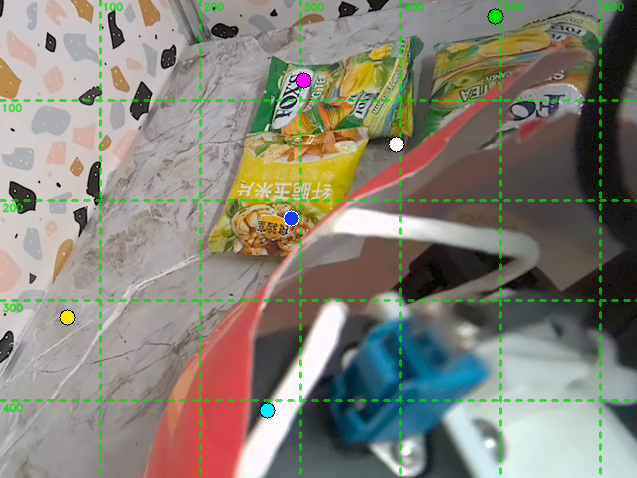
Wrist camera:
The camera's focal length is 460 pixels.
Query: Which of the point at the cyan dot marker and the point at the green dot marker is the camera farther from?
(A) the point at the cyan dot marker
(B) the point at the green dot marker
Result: B
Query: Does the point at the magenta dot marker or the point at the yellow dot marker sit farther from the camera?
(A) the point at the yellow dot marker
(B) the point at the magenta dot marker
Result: B
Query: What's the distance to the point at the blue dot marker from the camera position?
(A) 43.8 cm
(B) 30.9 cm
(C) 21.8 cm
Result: A
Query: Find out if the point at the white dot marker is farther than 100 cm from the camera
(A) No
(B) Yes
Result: A
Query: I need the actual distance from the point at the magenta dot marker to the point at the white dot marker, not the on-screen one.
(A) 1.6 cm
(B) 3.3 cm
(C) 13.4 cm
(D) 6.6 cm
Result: C
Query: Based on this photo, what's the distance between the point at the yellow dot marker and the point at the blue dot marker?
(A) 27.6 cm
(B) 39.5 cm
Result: A
